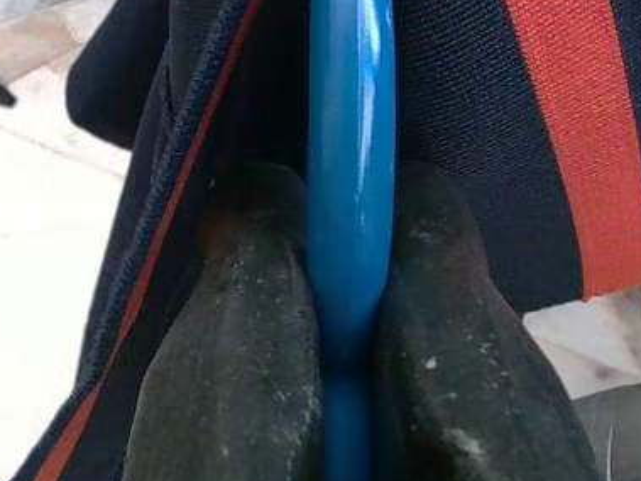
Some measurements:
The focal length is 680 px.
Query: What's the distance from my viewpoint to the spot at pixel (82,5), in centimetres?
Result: 117.3 centimetres
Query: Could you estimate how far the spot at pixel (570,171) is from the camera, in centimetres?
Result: 11.3 centimetres
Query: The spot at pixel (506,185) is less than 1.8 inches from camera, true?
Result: no
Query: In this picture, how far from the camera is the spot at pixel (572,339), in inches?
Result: 40.0 inches
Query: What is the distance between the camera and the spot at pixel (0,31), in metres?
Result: 1.095 metres
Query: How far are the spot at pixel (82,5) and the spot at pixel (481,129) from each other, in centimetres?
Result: 123.1 centimetres
